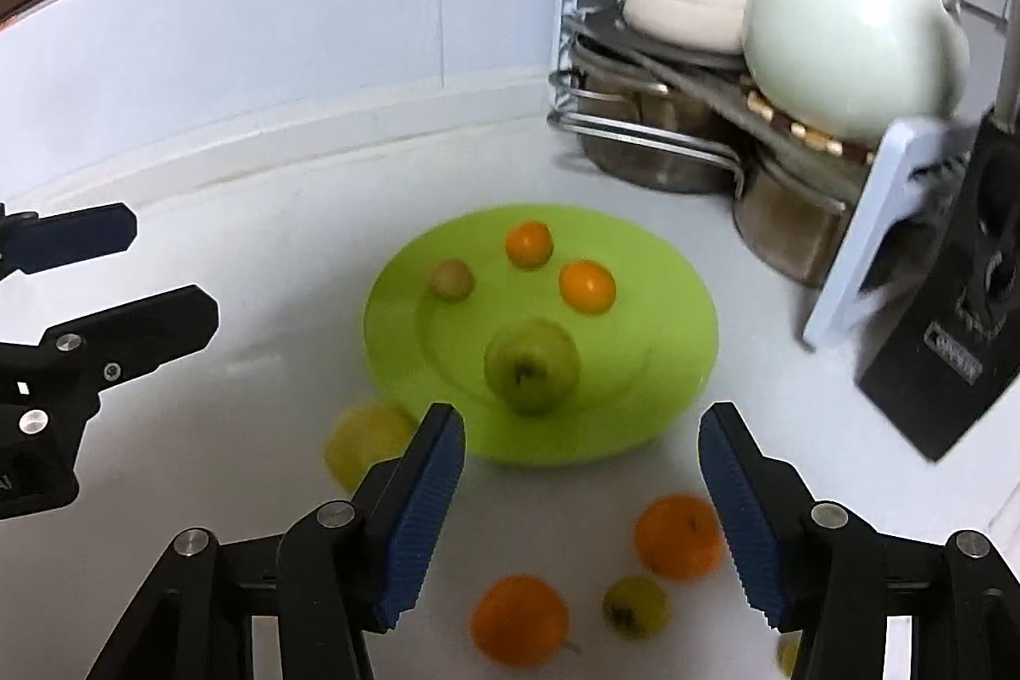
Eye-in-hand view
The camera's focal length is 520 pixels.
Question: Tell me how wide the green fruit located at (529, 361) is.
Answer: 4.7 cm, roughly.

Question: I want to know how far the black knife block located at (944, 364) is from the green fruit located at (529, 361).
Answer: I get 23.9 cm.

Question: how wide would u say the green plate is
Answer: Approximately 21.7 cm.

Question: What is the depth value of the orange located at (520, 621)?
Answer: 16.7 cm.

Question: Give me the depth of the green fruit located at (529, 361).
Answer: Around 25.8 cm.

